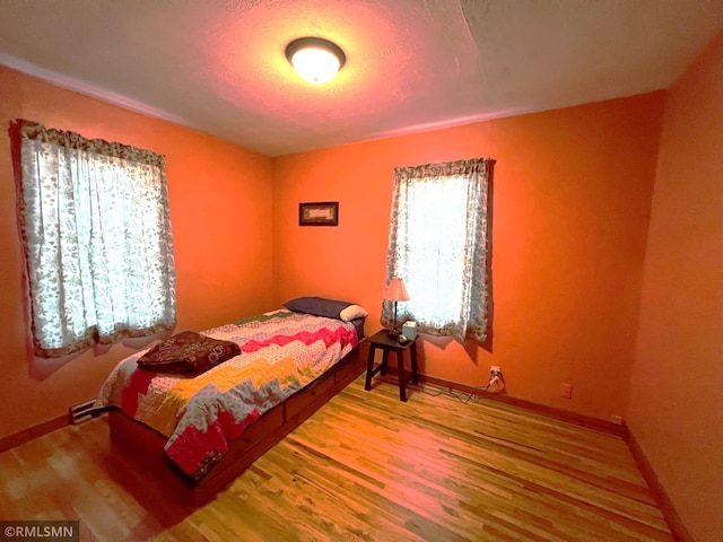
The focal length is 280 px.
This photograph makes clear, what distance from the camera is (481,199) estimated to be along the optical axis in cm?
239

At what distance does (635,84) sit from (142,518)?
12.5ft

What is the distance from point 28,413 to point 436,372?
3.16 m

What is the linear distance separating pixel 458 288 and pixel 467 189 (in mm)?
889

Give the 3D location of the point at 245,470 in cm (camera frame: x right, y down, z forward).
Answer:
(-72, 124, 174)

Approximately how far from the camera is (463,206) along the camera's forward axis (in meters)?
2.49

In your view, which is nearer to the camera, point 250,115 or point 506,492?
point 506,492

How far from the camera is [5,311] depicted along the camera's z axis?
1798mm

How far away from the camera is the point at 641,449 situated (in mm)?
1814

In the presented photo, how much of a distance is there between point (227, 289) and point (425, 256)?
88.8 inches

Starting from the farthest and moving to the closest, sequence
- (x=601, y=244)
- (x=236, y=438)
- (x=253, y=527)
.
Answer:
(x=601, y=244)
(x=236, y=438)
(x=253, y=527)

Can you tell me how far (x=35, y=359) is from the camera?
6.30 ft

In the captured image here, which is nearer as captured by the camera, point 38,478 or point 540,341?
point 38,478

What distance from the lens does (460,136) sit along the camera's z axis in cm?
251

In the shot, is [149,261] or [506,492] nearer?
[506,492]

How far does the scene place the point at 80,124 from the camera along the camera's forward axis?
2.03 metres

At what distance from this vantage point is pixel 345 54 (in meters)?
1.58

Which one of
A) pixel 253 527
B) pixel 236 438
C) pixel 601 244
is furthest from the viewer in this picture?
pixel 601 244

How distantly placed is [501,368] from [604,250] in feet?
4.09

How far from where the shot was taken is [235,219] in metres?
3.24

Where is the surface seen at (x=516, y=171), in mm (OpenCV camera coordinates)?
(1294, -833, 2324)

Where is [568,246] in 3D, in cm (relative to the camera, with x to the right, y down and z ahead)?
(163, -19, 219)

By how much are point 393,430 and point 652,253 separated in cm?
220
